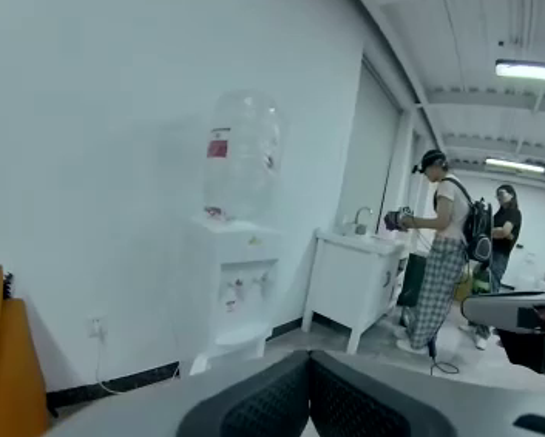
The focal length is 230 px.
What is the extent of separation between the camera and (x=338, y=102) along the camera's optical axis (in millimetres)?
1614

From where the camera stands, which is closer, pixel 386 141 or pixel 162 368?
pixel 162 368

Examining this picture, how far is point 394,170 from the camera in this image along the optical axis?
297.2 centimetres

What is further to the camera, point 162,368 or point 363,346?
point 363,346

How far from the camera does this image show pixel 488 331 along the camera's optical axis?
4.741 feet

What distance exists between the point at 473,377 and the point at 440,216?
48.58 inches

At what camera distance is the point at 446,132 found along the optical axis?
3.59m

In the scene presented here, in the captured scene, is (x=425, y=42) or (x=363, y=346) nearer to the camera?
(x=363, y=346)

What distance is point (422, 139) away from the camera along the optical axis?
11.795ft

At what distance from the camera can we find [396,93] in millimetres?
2544

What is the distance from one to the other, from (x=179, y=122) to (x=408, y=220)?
145.6 cm

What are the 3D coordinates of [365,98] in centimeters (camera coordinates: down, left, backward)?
(-126.3, -91.7, -215.6)

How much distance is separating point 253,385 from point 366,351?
5.901ft

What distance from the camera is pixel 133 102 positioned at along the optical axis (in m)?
0.78

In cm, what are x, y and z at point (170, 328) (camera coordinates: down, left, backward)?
(50.0, 48.7, -99.5)

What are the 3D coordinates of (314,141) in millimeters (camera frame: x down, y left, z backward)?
(-513, -265, -1488)

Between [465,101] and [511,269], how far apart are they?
12.034 feet

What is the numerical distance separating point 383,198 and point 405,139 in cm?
92.3

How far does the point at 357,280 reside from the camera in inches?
56.42

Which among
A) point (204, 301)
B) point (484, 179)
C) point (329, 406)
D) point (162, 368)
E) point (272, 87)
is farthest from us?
point (484, 179)

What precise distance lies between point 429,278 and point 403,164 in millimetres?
2024

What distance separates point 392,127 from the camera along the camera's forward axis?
2803 mm

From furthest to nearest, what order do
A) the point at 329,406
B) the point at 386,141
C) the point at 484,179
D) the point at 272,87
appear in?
the point at 484,179
the point at 386,141
the point at 272,87
the point at 329,406
